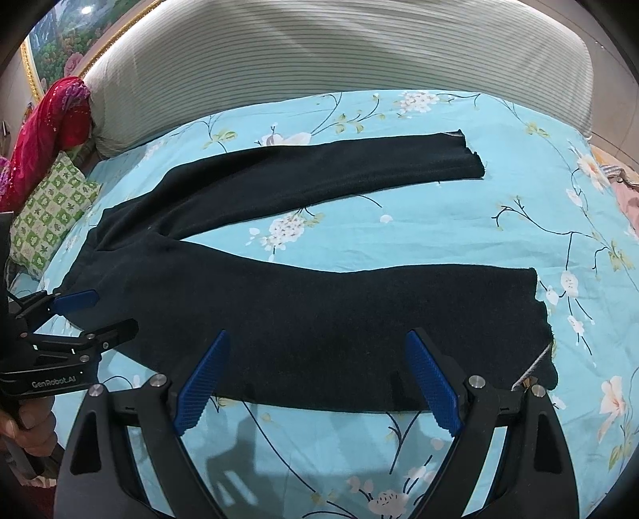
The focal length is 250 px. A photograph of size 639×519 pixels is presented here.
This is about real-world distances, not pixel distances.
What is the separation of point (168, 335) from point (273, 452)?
0.15 m

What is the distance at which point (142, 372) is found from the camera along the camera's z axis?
0.20 meters

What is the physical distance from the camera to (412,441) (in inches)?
4.73

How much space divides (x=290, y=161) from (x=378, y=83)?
249 millimetres

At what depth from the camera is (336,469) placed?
0.399ft

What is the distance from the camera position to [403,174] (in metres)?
0.26

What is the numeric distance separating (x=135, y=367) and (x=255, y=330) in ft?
0.55

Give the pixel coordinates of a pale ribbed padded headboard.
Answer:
(339, 52)

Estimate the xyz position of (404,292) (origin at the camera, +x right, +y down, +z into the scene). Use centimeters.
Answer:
(6.6, 2.1, 17.6)

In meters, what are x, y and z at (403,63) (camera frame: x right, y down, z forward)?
(0.157, -0.363, 0.315)

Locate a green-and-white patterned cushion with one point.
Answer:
[52,211]

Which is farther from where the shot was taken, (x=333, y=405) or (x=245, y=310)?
(x=245, y=310)

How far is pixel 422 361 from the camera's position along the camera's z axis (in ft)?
0.31

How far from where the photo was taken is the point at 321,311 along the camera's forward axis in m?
0.19

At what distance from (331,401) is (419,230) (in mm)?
174

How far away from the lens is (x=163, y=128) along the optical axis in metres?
0.47

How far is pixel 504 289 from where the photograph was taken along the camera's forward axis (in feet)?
0.50

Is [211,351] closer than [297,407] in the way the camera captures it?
Yes

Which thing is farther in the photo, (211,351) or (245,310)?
(245,310)
